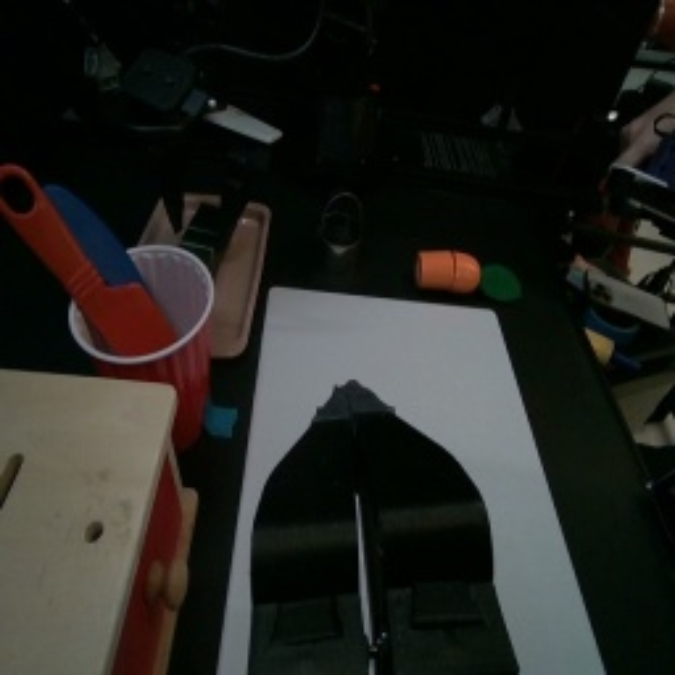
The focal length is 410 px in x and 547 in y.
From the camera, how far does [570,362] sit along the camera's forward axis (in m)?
0.457

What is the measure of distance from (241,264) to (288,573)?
45.0cm

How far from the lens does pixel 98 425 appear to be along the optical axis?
0.252m

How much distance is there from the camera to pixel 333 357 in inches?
16.83

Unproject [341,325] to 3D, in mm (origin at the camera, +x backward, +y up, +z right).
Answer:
(-456, 11, 2)

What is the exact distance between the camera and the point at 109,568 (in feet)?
0.674

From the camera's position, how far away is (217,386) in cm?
39.6

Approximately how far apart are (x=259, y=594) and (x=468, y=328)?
43.0cm

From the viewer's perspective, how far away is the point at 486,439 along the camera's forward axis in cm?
38.5

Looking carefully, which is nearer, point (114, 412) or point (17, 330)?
point (114, 412)

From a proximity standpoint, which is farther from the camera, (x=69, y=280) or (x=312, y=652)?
(x=69, y=280)

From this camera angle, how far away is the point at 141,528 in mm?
221

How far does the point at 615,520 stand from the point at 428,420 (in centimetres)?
17.2

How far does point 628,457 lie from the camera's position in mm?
392

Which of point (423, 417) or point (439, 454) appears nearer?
point (439, 454)

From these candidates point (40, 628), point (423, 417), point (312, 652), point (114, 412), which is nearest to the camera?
point (312, 652)

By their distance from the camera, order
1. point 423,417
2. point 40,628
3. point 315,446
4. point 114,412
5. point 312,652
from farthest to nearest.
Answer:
point 423,417, point 114,412, point 40,628, point 315,446, point 312,652

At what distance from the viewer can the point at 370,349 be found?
0.438 m

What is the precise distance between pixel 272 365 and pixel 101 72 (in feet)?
1.735

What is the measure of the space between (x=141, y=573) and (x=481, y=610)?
0.222 metres

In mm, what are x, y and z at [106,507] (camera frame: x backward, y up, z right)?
(-223, -70, -129)

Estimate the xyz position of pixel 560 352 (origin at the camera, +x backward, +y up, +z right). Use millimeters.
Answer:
(-464, -11, 253)

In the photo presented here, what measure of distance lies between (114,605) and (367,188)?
530 millimetres
